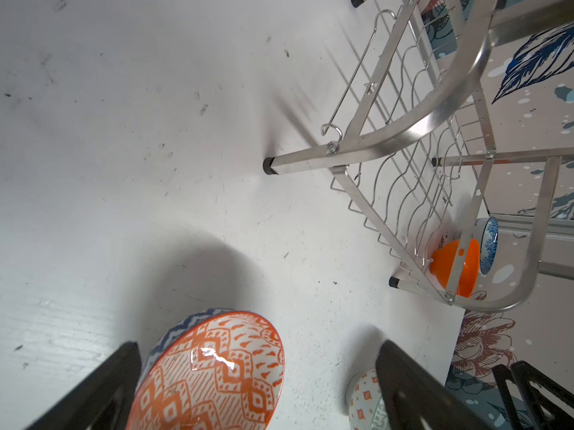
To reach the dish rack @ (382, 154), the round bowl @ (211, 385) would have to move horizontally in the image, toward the right.
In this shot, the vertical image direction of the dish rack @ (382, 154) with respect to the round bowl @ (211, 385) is up.
